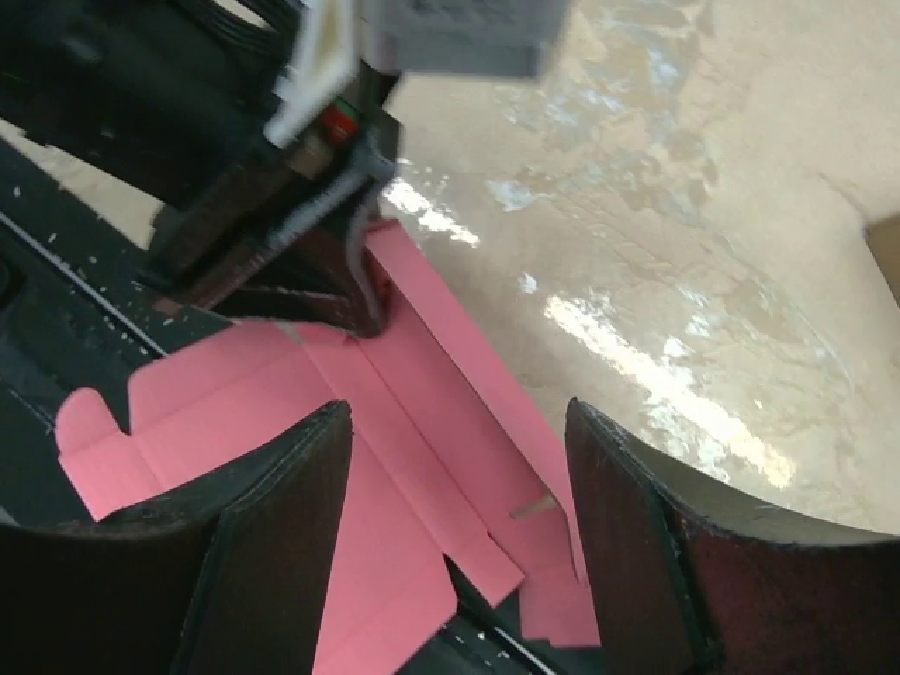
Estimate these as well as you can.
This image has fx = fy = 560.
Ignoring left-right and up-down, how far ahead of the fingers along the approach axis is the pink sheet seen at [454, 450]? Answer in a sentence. The along-axis distance from the fingertips to the pink sheet seen at [454, 450] works out to 1.6 inches.
